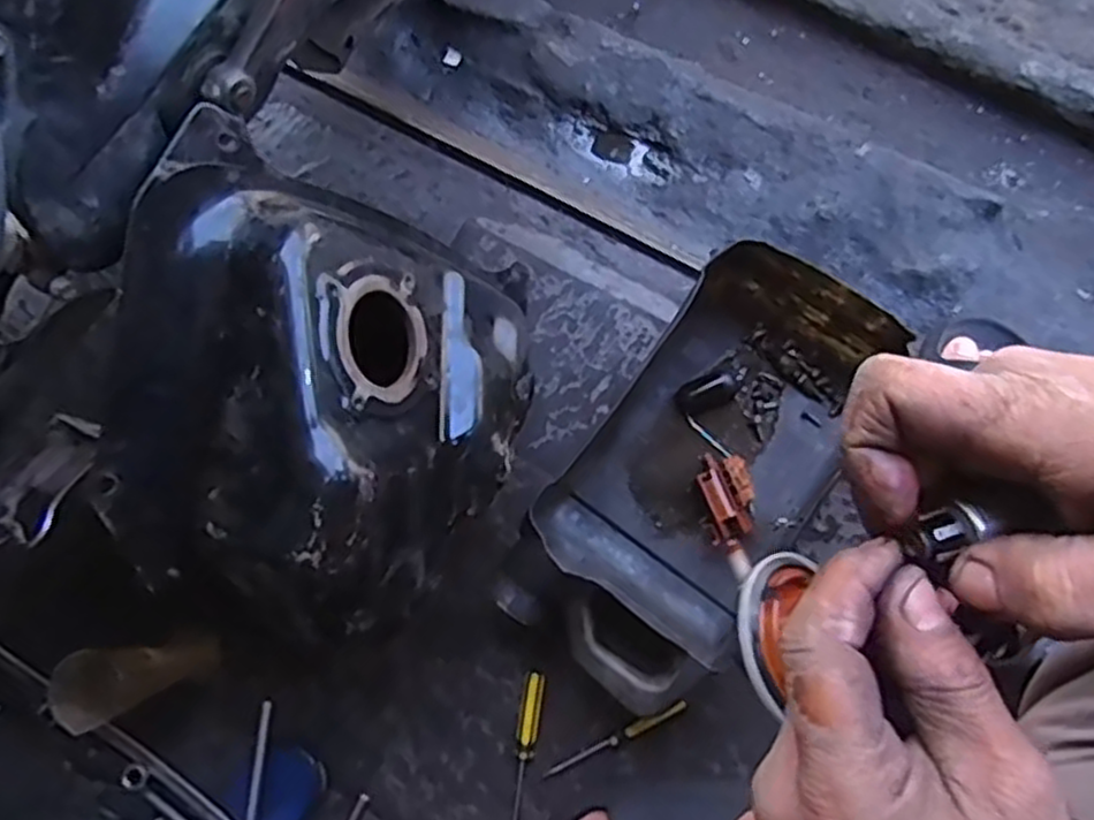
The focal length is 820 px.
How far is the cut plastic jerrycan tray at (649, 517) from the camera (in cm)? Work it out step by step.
Opposite edges: (826, 274), (577, 664)
Physical size ≈ 36.4 cm
Size in the image = √((826 − 577)² + (664 − 274)²) = 463 px
Depth = focal length × physical size ÷ size in the image = 820 × 36.4 ÷ 463 = 64.5 cm
